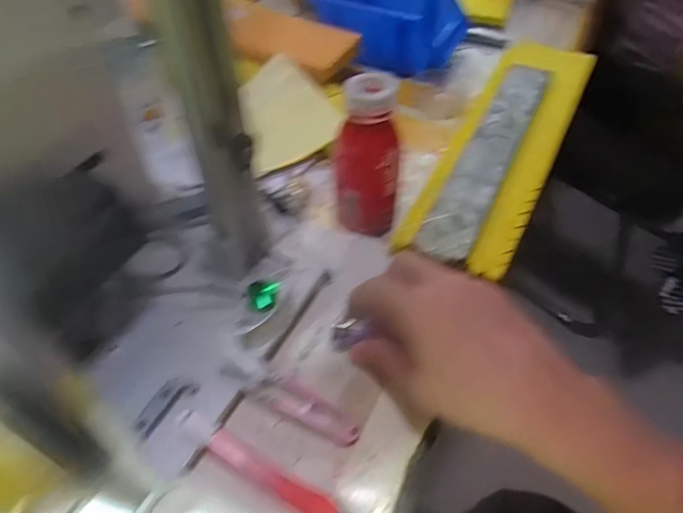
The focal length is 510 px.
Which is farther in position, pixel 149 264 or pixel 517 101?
pixel 517 101

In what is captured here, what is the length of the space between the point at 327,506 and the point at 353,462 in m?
0.032

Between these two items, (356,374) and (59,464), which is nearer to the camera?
(59,464)

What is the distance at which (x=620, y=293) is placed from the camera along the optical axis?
1233 mm

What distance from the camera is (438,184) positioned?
41.7 cm

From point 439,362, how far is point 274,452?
0.414 ft

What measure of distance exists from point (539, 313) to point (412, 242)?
1064mm

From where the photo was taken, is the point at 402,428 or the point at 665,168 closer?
the point at 402,428

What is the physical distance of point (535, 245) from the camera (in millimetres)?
1296

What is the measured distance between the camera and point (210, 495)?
0.309 meters

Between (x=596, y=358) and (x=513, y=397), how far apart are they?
1164mm

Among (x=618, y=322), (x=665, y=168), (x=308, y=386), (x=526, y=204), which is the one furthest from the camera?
(x=618, y=322)

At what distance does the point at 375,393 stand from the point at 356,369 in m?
0.022

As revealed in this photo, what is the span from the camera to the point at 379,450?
341mm

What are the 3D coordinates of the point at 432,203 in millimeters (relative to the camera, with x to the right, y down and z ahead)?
(70, -41, 398)

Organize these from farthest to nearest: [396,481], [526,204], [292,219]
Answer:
[292,219], [526,204], [396,481]

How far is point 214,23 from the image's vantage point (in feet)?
0.926

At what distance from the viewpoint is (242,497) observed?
12.29 inches

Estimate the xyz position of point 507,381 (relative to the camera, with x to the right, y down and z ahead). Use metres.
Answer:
(0.091, 0.069, 0.282)

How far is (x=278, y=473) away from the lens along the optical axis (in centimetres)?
32.6

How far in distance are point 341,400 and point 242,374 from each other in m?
0.072

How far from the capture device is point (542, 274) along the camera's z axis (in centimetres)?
130.4

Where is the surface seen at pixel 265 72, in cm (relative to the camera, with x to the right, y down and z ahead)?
(-8.6, -20.7, 57.8)
